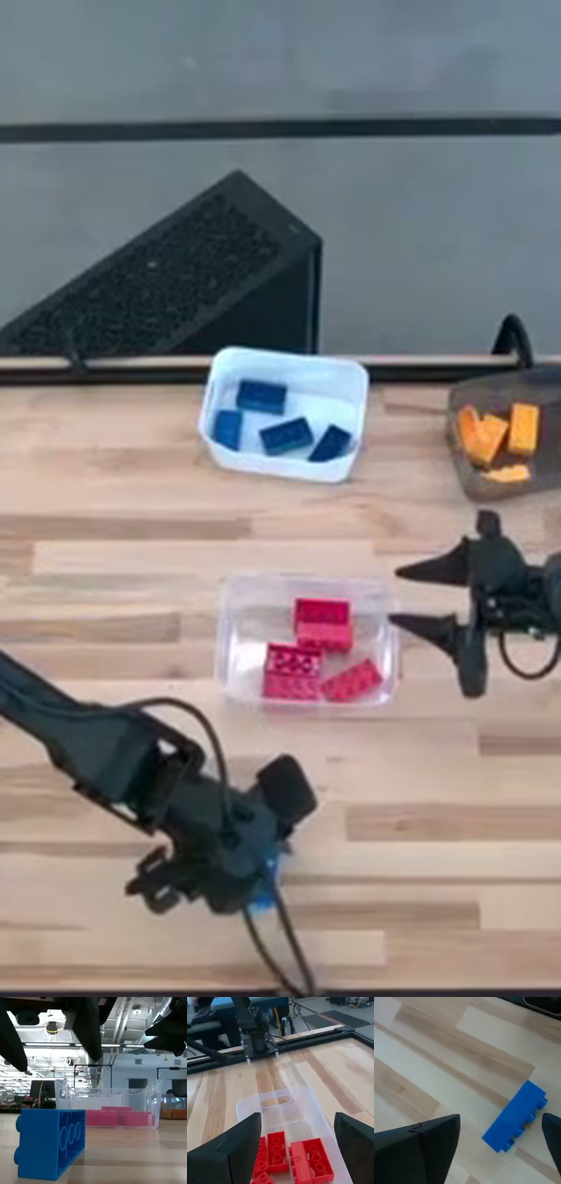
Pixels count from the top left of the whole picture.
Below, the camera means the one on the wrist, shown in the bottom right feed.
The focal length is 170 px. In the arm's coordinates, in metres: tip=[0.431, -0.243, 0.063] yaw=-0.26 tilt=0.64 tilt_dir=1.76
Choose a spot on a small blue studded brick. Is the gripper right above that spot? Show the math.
Small blue studded brick: pixel (516, 1118)
Spot straight below the gripper: (511, 1123)
Offset right in the picture ~ 0.005 m
Offset up in the picture ~ 0.004 m
Picture right, in the arm's axes = (cos(yaw), sin(yaw)) = (cos(-0.26), sin(-0.26)) = (0.966, -0.257)
Picture up, in the arm's axes = (-sin(yaw), cos(yaw)) = (0.257, 0.966)
Move = offset right * picture right + offset up * picture up = 0.005 * (0.966, -0.257) + 0.004 * (0.257, 0.966) = (0.006, 0.003) m
New position = tip + move = (0.431, -0.243) + (0.006, 0.003) = (0.437, -0.240) m
Length of the move = sqrt(0.006**2 + 0.003**2) = 0.007 m
Lined up (within 0.02 m)? 0.007 < 0.02, so yes
